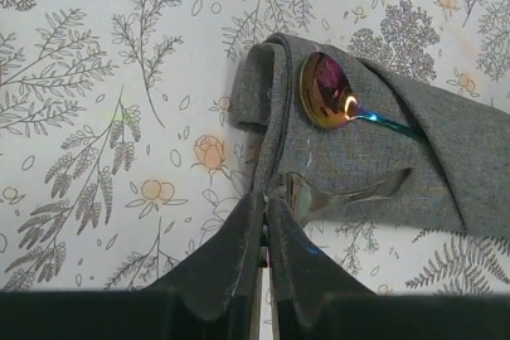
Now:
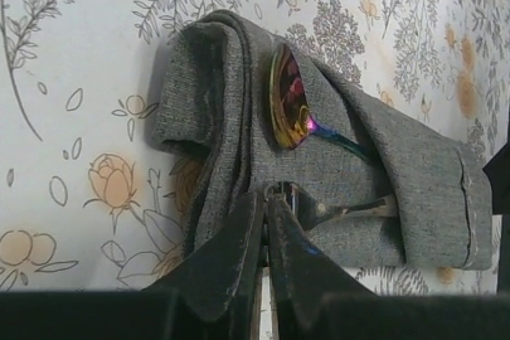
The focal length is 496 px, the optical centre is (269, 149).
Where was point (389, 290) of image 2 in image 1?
[463, 250]
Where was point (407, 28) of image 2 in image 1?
[497, 11]
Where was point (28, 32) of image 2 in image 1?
[156, 65]
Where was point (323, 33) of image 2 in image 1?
[391, 32]
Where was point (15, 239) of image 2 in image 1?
[151, 185]
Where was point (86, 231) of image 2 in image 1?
[192, 182]
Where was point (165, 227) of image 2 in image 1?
[246, 182]
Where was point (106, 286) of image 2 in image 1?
[205, 216]
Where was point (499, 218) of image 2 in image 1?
out of view
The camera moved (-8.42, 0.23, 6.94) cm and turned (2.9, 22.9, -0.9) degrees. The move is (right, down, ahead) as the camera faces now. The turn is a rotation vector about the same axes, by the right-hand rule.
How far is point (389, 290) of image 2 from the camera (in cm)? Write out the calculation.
Match in image 1: (463, 250)
Lens distortion: small
Without the rotation = (463, 250) rotated by (-2.9, -22.9, 0.9) degrees = (255, 270)
Shift in x = 255 - 389 = -134 px
Pixels from centre = 255 - 269 = -14 px
Depth = (focal length · move right - pixels from centre · move ahead) / shift = (496 · (-8.42) - (-14) · 6.94) / (-134) = (-4176.32 - (-97.16)) / (-134) = -4079.16 / (-134) = 30.4 cm
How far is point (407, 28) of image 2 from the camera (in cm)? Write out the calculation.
Match in image 1: (497, 11)
Lens distortion: small
Without the rotation = (497, 11) rotated by (-2.9, -22.9, 0.9) degrees = (285, 51)
Shift in x = 285 - 407 = -122 px
Pixels from centre = 285 - 269 = 16 px
Depth = (focal length · move right - pixels from centre · move ahead) / shift = (496 · (-8.42) - 16 · 6.94) / (-122) = (-4176.32 - 111.04) / (-122) = -4287.36 / (-122) = 35.1 cm
